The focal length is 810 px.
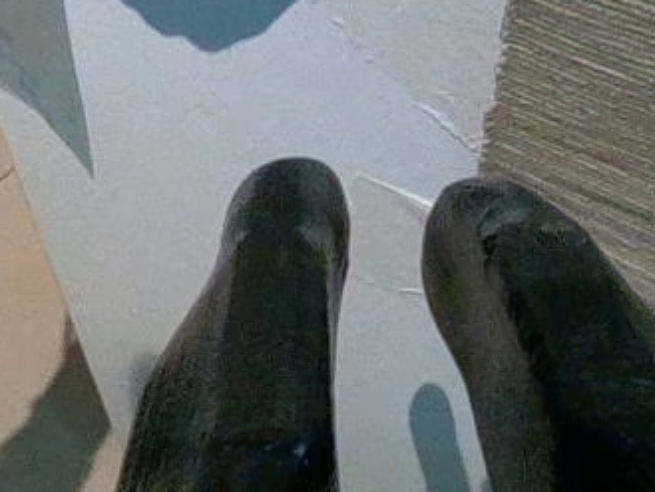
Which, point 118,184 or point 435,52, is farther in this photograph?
point 118,184

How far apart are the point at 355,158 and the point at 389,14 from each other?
47 millimetres

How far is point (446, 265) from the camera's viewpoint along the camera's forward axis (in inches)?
3.95

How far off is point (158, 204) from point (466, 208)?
0.202m

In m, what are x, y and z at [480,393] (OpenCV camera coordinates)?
(0.016, 0.015, 0.086)

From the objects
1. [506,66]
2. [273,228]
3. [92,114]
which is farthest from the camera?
[92,114]

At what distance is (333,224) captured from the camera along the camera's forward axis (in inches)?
3.47

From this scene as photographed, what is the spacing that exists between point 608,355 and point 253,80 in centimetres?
14.9

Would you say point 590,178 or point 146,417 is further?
point 590,178

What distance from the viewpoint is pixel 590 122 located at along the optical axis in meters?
0.136

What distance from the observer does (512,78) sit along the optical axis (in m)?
0.139

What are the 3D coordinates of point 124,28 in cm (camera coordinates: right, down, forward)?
(-5.7, -6.1, 22.2)

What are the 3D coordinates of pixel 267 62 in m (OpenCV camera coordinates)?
(-0.014, -0.044, 0.192)

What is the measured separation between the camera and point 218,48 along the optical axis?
0.656 feet

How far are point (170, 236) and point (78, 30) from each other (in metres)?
0.086

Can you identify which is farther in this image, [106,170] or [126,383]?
[126,383]

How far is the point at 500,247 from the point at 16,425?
788mm

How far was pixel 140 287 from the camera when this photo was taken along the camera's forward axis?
35.1cm

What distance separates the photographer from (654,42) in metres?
0.117

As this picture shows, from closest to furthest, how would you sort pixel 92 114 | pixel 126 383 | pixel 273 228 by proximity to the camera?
pixel 273 228 → pixel 92 114 → pixel 126 383

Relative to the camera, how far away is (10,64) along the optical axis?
0.283 metres

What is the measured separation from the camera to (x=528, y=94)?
0.458 feet
